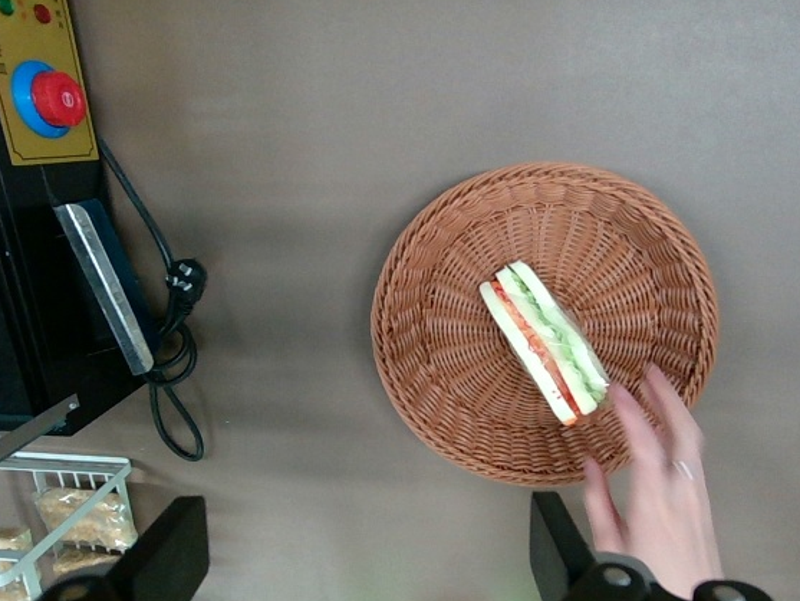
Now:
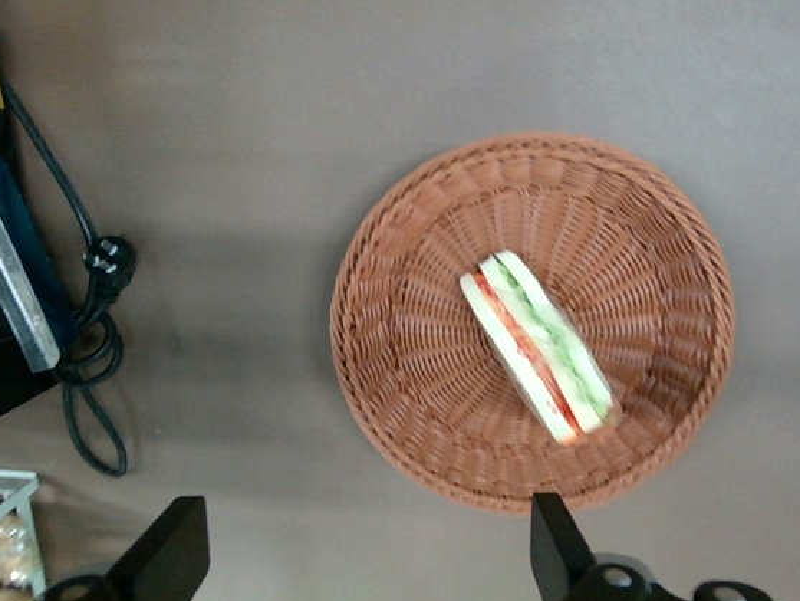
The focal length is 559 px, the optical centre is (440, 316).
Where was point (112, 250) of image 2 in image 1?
[188, 271]
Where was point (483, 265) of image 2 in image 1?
[499, 274]
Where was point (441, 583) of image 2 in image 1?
[474, 547]
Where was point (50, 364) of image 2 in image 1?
[147, 368]
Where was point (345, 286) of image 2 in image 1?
[382, 296]
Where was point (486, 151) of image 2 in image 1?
[497, 180]
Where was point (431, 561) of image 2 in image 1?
[465, 529]
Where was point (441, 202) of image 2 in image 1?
[461, 222]
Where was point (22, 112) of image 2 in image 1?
[112, 160]
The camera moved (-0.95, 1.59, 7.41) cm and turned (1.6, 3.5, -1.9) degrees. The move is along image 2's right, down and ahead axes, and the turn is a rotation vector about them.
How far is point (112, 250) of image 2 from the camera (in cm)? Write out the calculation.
In image 1: (188, 271)
Lens distortion: small
Without the rotation = (188, 271) rotated by (-1.6, -3.5, 1.9) degrees = (148, 276)
Disparity in x = 148 − 112 = 36 px
Pixels from centre = 148 − 440 = -292 px
Depth = (focal length × move right − pixels from centre × move ahead) / disparity = (559 × (-0.95) − (-292) × 7.41) / 36 = (-531.05 − (-2163.72)) / 36 = 1632.67 / 36 = 45.4 cm
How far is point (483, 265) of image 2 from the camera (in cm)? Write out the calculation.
In image 1: (499, 274)
Lens distortion: small
Without the rotation = (499, 274) rotated by (-1.6, -3.5, 1.9) degrees = (466, 291)
Disparity in y = 291 − 265 = 26 px
Pixels from centre = 291 − 316 = -25 px
Depth = (focal length × move down − pixels from centre × move ahead) / disparity = (559 × 1.59 − (-25) × 7.41) / 26 = (888.81 − (-185.25)) / 26 = 1074.06 / 26 = 41.3 cm
